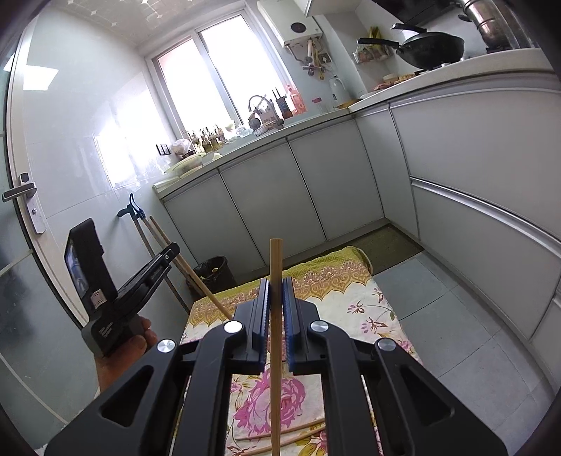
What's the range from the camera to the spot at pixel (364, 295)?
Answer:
Its depth is about 0.487m.
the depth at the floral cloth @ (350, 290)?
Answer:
0.522m from the camera.
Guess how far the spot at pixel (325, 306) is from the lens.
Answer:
Somewhere near 0.517m.
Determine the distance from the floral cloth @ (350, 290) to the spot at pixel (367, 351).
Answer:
That's roughly 0.491m.
